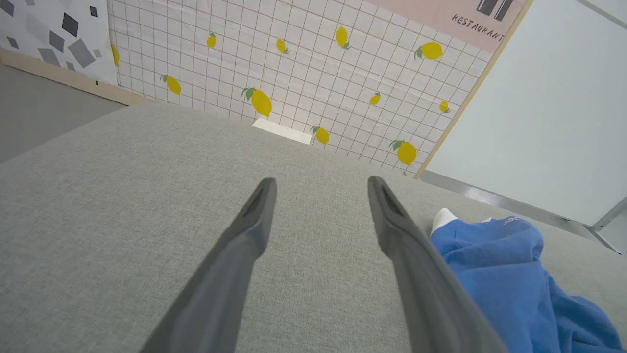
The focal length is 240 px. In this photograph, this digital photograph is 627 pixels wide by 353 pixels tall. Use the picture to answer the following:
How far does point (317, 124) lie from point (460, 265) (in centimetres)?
75.0

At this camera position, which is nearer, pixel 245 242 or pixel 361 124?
pixel 245 242

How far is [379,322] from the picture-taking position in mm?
193

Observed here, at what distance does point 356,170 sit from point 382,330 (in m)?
0.24

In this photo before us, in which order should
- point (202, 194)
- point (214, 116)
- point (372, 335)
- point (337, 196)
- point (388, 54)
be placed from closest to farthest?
point (372, 335)
point (202, 194)
point (337, 196)
point (214, 116)
point (388, 54)

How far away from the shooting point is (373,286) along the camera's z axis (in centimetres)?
21.8

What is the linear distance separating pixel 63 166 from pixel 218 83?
28.10 inches

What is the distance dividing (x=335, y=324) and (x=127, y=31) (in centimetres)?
108.8

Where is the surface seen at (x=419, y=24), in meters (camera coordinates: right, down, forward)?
(0.322, -0.431, 0.708)

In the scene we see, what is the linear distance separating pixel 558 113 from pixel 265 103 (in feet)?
3.93

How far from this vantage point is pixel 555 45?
82.7 cm

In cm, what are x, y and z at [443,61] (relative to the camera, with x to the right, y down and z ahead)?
(41.7, -33.8, 75.2)

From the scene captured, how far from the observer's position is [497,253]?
207mm

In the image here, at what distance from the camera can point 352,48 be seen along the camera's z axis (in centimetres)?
76.2

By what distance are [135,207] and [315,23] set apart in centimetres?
72.9

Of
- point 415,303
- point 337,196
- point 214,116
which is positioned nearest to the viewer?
point 415,303

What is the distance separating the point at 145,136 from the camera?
12.32 inches

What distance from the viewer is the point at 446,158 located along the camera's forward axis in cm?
111.8

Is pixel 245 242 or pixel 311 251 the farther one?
pixel 311 251

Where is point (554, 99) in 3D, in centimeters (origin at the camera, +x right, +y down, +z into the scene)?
(97.7, -27.6, 92.3)

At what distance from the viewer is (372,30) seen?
728 millimetres

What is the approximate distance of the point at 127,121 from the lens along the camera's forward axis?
341mm
